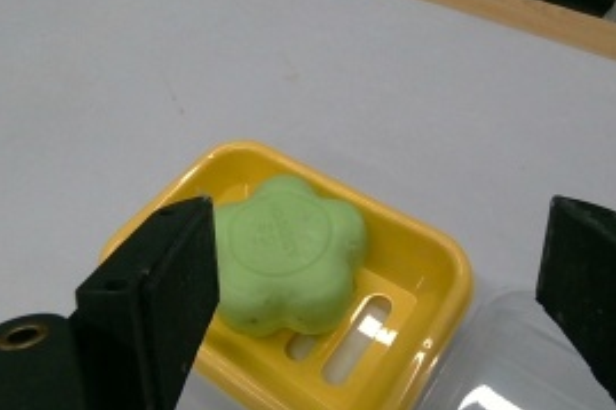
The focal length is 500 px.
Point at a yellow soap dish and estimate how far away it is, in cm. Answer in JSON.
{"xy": [424, 269], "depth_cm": 20.1}
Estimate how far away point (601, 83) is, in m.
0.302
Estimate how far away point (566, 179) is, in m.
0.256
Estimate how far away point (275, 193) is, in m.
0.196
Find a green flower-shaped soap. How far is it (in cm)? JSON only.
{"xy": [287, 250], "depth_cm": 17.9}
